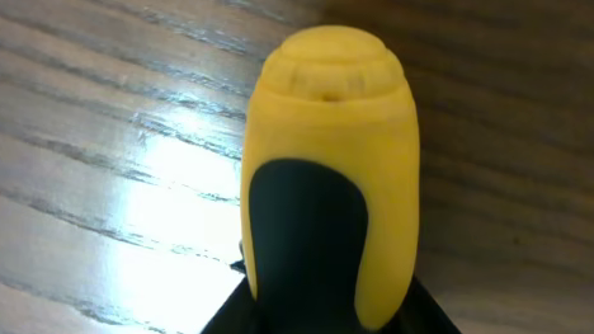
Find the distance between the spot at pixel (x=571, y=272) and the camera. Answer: In this image, the depth of the spot at pixel (x=571, y=272) is roughly 9.2 cm.
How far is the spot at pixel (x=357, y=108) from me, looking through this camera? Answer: The camera is separated from the spot at pixel (x=357, y=108) by 6.4 cm.
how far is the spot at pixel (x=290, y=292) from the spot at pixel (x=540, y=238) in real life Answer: The segment joining the spot at pixel (x=540, y=238) and the spot at pixel (x=290, y=292) has a length of 5.9 cm.
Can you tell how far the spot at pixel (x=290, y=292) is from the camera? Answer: From the viewpoint of this photo, the spot at pixel (x=290, y=292) is 7.1 cm away.
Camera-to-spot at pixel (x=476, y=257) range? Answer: The picture puts the spot at pixel (x=476, y=257) at a depth of 9.3 cm.
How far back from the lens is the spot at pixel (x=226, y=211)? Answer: Judging by eye, the spot at pixel (x=226, y=211) is 9.4 cm from the camera.
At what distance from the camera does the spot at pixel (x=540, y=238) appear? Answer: The spot at pixel (x=540, y=238) lies at roughly 9.0 cm from the camera.
